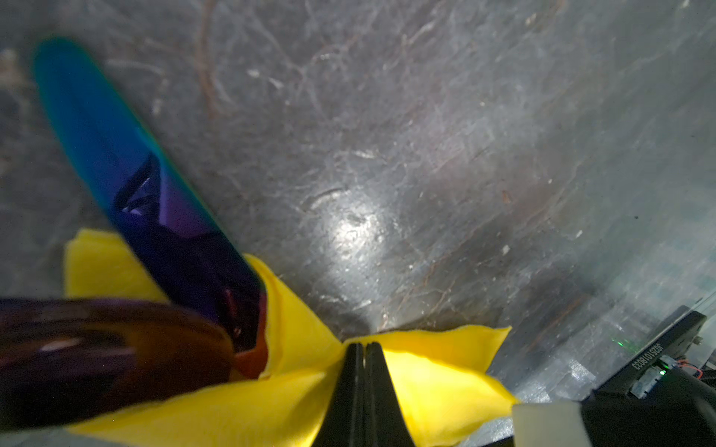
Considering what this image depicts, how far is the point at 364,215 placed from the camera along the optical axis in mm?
77

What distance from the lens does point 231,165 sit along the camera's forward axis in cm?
5.8

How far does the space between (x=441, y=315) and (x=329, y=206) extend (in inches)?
2.87

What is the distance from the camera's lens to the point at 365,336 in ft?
0.316

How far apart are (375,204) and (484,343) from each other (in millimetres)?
96

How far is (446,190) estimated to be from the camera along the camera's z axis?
0.085 meters

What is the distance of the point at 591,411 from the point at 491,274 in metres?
0.051

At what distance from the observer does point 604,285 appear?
0.166 meters

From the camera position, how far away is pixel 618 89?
101mm

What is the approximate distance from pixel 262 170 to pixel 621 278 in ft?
0.782

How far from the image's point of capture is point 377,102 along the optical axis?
6.6cm

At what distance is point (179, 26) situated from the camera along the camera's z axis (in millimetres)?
47

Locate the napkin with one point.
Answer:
[437, 371]

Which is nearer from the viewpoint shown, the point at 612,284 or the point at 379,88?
the point at 379,88

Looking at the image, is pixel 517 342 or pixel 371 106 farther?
pixel 517 342

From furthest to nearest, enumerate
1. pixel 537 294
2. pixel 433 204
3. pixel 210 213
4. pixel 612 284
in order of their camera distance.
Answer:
pixel 612 284
pixel 537 294
pixel 433 204
pixel 210 213

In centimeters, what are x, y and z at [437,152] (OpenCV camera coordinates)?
(2.4, -1.8, 7.9)

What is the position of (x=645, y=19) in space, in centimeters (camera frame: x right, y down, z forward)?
(10.4, -6.8, 9.2)
